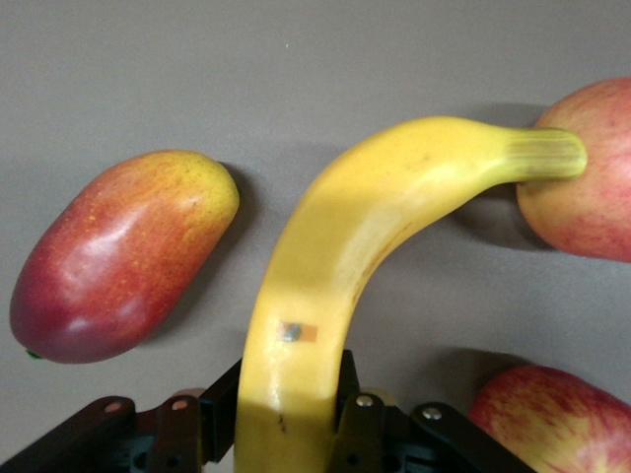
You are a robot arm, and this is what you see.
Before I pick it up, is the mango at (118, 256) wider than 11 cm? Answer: No.
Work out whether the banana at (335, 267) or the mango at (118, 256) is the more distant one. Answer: The mango.
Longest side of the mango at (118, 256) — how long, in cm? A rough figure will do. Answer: 11 cm.
